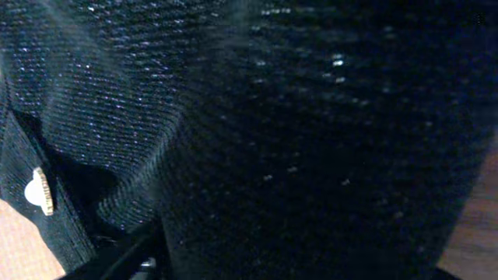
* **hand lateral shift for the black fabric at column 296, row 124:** right 0.5 inches
